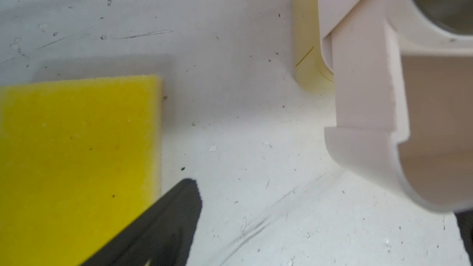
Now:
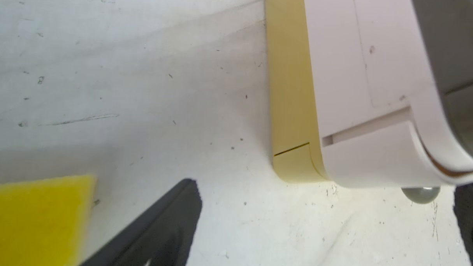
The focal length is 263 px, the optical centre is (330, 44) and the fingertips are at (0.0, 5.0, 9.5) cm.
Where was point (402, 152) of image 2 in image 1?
[376, 37]
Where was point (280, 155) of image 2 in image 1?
[298, 65]
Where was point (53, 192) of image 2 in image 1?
[130, 86]
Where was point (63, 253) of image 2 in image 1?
[143, 128]
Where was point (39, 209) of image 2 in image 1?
[122, 97]
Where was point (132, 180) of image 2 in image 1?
[190, 83]
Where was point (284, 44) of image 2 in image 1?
out of view
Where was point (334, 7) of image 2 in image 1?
out of view
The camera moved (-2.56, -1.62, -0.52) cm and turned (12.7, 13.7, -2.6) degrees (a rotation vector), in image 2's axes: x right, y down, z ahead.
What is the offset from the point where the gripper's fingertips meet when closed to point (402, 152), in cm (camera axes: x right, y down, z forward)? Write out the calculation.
In image 1: (376, 37)
Lens distortion: small
Corrected for the turn = (376, 37) rotated by (-12.7, -13.7, 2.6) degrees = (312, 97)
Parallax in x = 312 − 402 = -90 px
Pixels from centre = 312 − 330 = -18 px
Depth = (focal length × move right − pixels from centre × move ahead) / parallax = (263 × (-2.56) − (-18) × (-0.52)) / (-90) = (-673.28 − 9.36) / (-90) = -682.64 / (-90) = 7.6 cm
Right of the camera ≈ 2.1 cm
Down from the camera ≈ 2.9 cm
Offset = (right, down, depth) − fingertips = (2.1, 2.9, 7.6) − (0.0, 5.0, 9.5) = (2.1, -2.1, -1.9) cm
Would the fingertips close on that exact spot? no
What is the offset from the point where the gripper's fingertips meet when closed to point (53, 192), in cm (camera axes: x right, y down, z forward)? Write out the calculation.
In image 1: (130, 86)
Lens distortion: small
Corrected for the turn = (130, 86) rotated by (-12.7, -13.7, 2.6) degrees = (-20, 156)
Parallax in x = -20 − 53 = -73 px
Pixels from centre = -20 − 330 = -350 px
Depth = (focal length × move right − pixels from centre × move ahead) / parallax = (263 × (-2.56) − (-350) × (-0.52)) / (-73) = (-673.28 − 182) / (-73) = -855.28 / (-73) = 11.7 cm
Right of the camera ≈ -12.4 cm
Down from the camera ≈ 6.2 cm
Offset = (right, down, depth) − fingertips = (-12.4, 6.2, 11.7) − (0.0, 5.0, 9.5) = (-12.4, 1.2, 2.2) cm
Would the fingertips close on that exact spot? no
